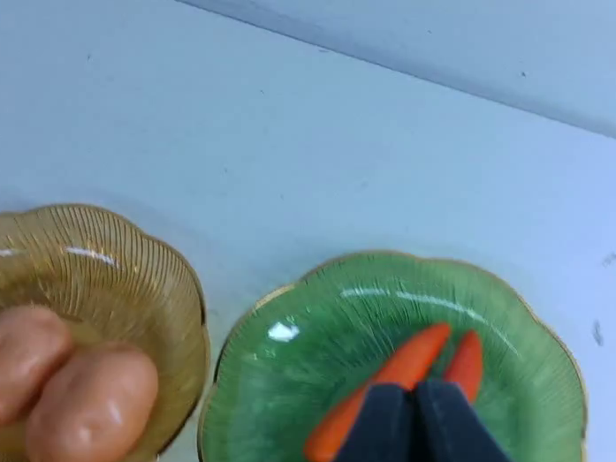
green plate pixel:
(x=279, y=395)
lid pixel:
lid not found
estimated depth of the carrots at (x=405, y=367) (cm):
54
